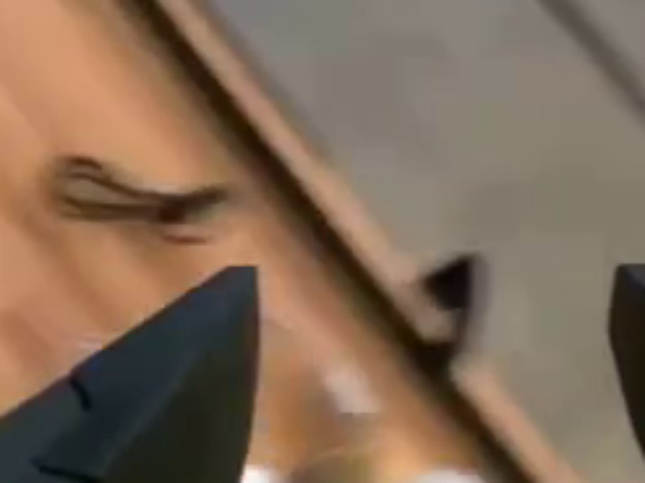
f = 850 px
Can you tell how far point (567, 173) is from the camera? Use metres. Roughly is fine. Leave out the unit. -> 1.87
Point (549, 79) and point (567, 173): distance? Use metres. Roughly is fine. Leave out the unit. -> 0.24
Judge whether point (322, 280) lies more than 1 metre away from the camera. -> No
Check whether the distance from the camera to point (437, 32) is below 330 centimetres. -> Yes
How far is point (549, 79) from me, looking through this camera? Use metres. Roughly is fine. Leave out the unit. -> 1.96
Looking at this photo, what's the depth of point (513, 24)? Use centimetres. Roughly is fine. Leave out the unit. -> 197
